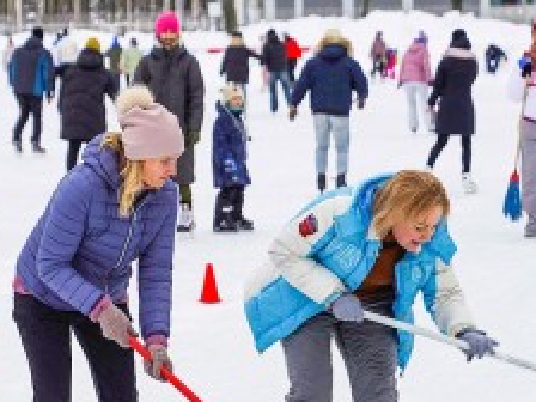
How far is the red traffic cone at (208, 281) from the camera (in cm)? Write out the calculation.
Opposite edges: (212, 263), (205, 304)
Physical size: about 24.3 cm
Size in the image = sqrt((212 - 205)^2 + (304 - 263)^2) = 42 px
Focal length: about 2010 px
Depth = focal length * physical size / size in the image = 2010 * 24.3 / 42 = 1162.9 cm
